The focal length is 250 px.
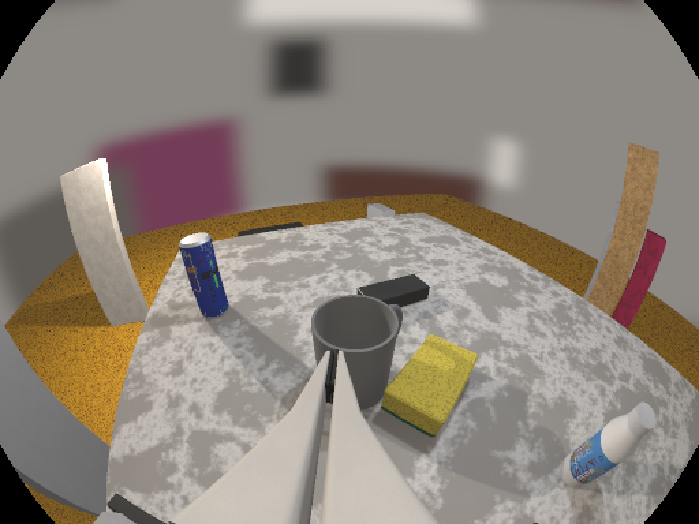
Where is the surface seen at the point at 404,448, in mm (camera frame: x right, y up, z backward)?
(54, -182, -187)

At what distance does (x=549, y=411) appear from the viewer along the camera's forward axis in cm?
18.7

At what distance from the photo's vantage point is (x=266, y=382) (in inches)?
10.15

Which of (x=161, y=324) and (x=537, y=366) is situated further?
(x=161, y=324)

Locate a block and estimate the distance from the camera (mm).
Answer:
[397, 291], 389 mm

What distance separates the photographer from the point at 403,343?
321 millimetres

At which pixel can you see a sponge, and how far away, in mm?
(429, 385), 215 mm

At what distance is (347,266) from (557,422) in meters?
0.466

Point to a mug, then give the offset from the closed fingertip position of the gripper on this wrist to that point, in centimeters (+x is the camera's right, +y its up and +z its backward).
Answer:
(359, 332), offset (2.0, -2.4, -13.6)

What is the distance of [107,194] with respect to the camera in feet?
3.408

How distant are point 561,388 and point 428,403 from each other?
215 mm

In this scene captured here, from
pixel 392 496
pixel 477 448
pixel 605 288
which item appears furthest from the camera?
pixel 605 288

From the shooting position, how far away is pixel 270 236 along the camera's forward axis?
678 mm

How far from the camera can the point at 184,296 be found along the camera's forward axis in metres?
0.405

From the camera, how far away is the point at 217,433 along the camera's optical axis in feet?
0.616

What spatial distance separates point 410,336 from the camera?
0.332 metres

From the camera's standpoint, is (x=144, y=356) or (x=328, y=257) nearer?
(x=144, y=356)

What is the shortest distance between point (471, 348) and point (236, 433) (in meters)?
0.314

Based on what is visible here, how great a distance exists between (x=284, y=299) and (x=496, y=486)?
15.91 inches

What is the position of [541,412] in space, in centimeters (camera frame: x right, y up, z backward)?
(22.9, -18.0, -18.9)

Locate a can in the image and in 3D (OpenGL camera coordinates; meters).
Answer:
(204, 274), at (-0.216, -0.019, -0.320)
